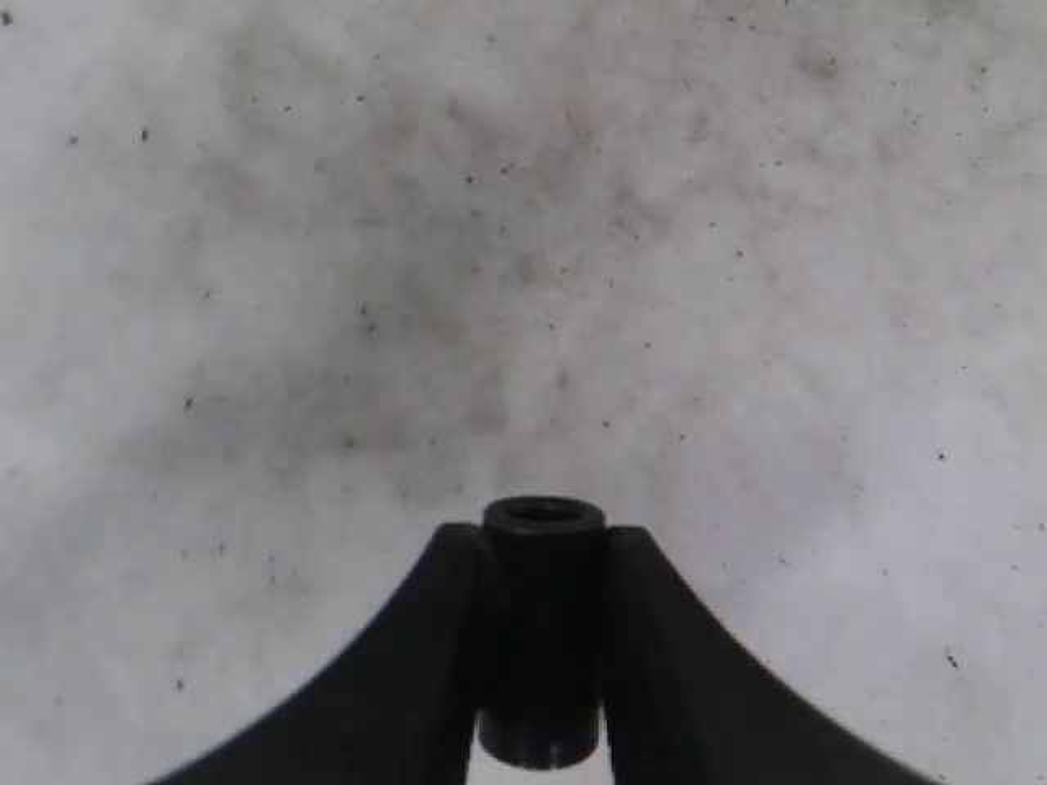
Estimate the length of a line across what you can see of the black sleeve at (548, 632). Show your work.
Physical size ~ 1.3 cm
Edges: (499, 632), (599, 633)
Apparent size = sqrt((599 - 499)**2 + (633 - 632)**2) = 100 px
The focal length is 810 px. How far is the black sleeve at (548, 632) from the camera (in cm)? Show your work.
Distance = focal length * physical size / apparent size = 810 * 1.3 / 100 = 10.5 cm
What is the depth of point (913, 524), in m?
0.176
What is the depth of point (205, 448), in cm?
14.7
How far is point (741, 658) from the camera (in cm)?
8.2
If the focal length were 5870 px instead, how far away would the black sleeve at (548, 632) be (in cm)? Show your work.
Distance = focal length * physical size / apparent size = 5870 * 1.3 / 100 = 76.3 cm
